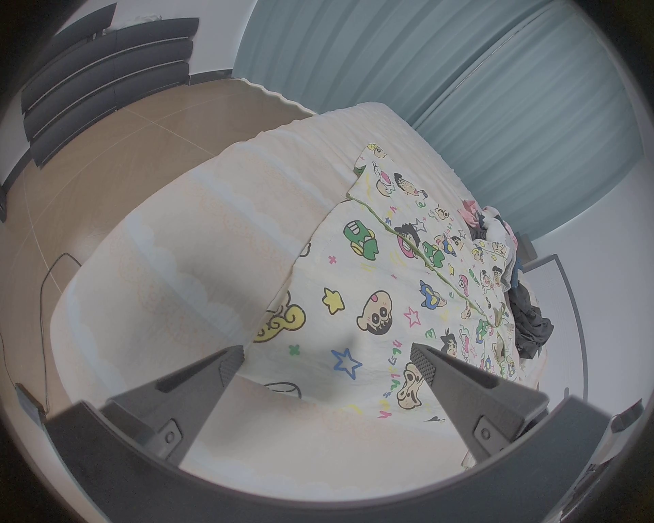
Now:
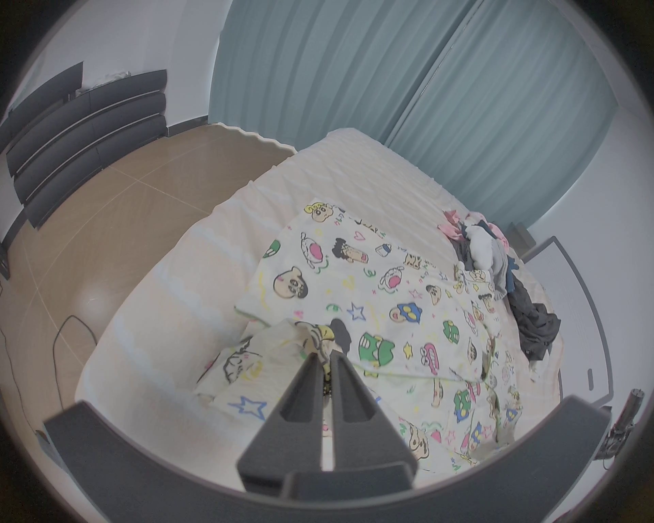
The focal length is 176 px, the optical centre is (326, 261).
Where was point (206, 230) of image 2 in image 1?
[257, 146]
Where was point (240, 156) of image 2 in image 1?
[262, 113]
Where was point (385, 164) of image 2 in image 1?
[414, 143]
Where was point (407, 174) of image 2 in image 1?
[432, 158]
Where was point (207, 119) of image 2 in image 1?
[231, 73]
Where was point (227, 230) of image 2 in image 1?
[280, 151]
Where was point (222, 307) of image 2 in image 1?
[279, 217]
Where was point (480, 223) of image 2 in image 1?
[497, 217]
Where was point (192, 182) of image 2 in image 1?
[211, 130]
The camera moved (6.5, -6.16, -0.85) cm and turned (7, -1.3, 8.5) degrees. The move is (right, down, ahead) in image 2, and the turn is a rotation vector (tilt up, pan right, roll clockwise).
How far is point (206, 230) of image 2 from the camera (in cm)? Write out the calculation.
In image 1: (257, 146)
Lens distortion: too large to triangulate
Estimated depth ≈ 21.2 cm
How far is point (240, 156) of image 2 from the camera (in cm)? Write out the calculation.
In image 1: (262, 113)
Lens distortion: too large to triangulate
Estimated depth ≈ 108.8 cm
